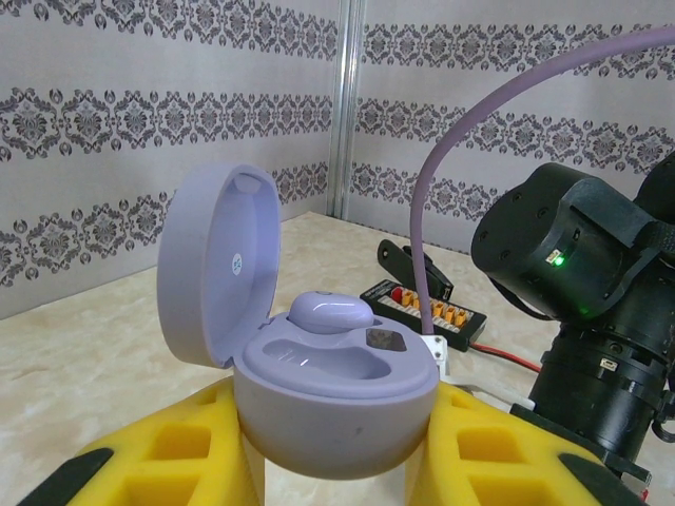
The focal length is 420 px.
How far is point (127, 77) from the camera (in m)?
0.50
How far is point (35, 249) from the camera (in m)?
0.46
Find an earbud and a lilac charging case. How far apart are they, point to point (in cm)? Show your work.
Earbud: pixel (317, 311), depth ≈ 9.7 cm
Lilac charging case: pixel (335, 403), depth ≈ 6.3 cm
Offset in the image plane ≈ 1.0 cm
Depth offset = 9.7 - 6.3 = 3.4 cm
Total distance = sqrt(offset in the image plane^2 + depth offset^2) = sqrt(1.0^2 + 3.4^2) = 3.5 cm
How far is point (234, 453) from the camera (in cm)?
6.3
